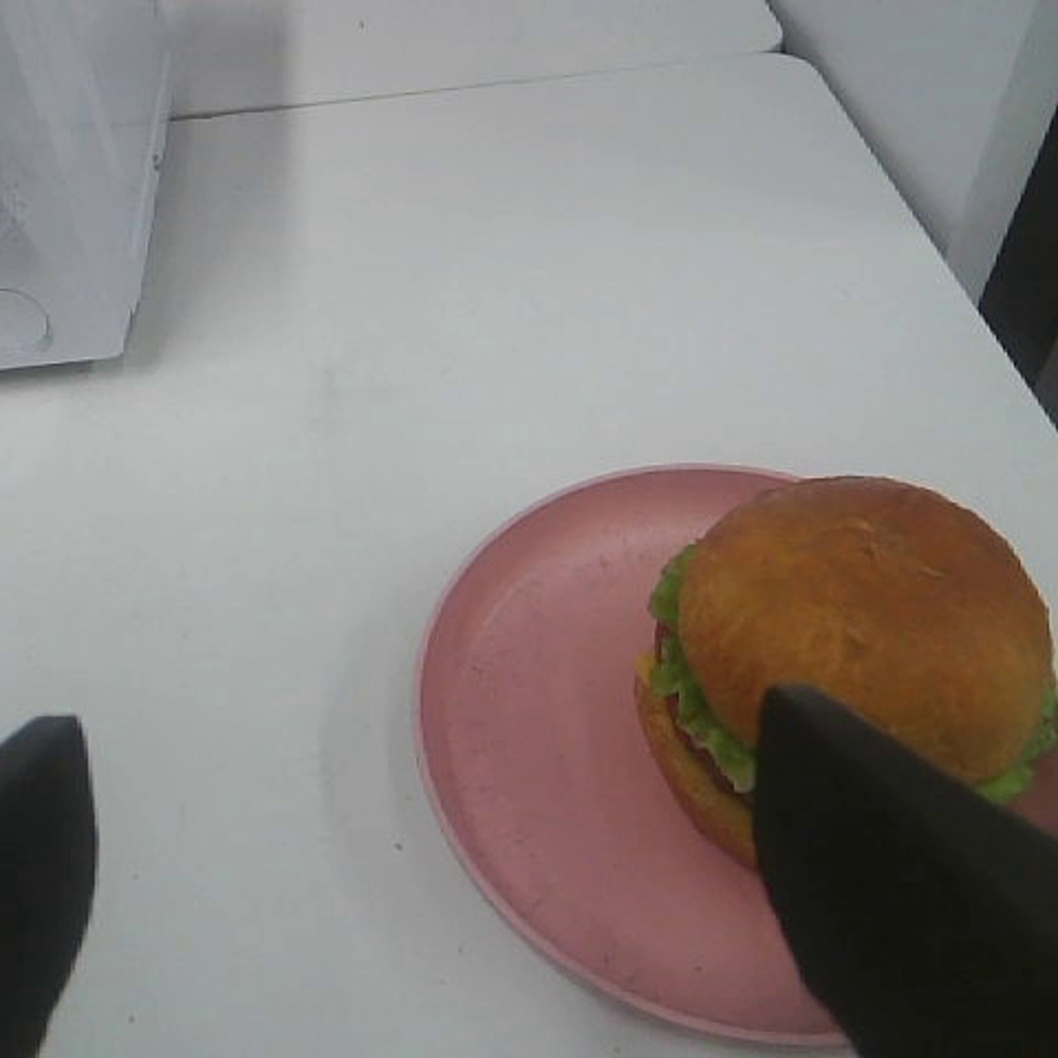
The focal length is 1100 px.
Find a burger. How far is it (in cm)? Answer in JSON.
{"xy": [860, 627], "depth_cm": 26.4}
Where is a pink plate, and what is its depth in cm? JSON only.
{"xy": [541, 750], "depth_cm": 37.8}
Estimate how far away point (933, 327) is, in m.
0.522
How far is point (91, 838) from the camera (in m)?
0.118
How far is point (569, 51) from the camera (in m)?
0.727
